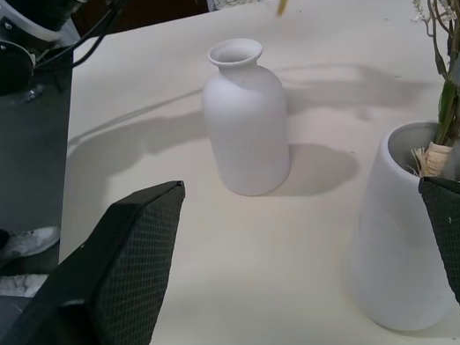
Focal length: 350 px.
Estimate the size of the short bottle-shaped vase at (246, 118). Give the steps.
Physical size ≈ 14.7 cm
Opposite edges: (232, 40), (260, 195)
Apparent size = √((260 - 232)² + (195 - 40)²) = 158 px
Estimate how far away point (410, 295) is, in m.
0.21
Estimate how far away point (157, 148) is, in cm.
41.1
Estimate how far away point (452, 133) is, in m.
0.19
